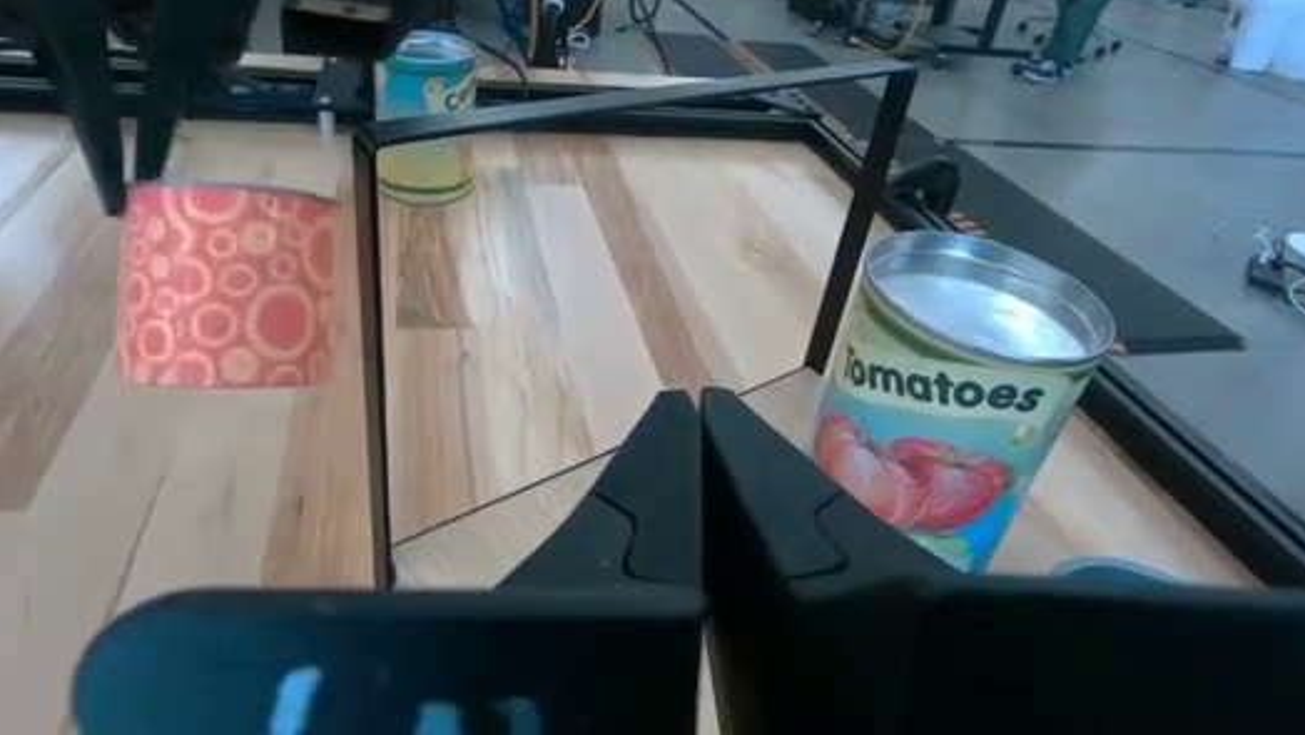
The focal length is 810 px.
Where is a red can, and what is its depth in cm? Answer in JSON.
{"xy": [227, 285], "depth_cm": 22.8}
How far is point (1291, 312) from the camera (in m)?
2.531
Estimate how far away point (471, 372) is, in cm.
39.6
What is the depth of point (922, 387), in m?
0.210
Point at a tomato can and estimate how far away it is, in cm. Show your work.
Location: (957, 424)
Edge pixels: (846, 329), (1055, 445)
Size in the image = √((1055 - 846)² + (445 - 329)²) = 239 px
Real size ≈ 6.2 cm
Distance from the camera = focal length · real size / size in the image = 810 · 6.2 / 239 = 21.0 cm
